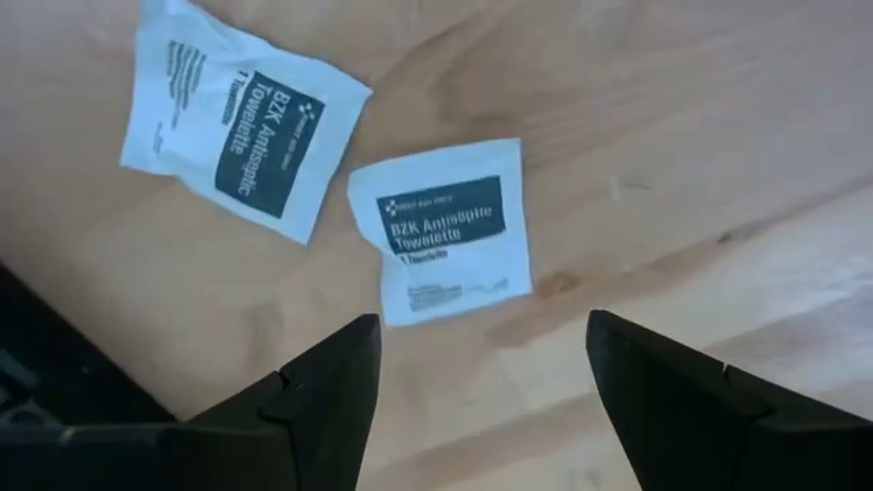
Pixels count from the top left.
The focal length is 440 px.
the white towelette packet near 444,231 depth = 5.4 in
L/R offset to the white towelette packet near 444,231 = 0.4 in left
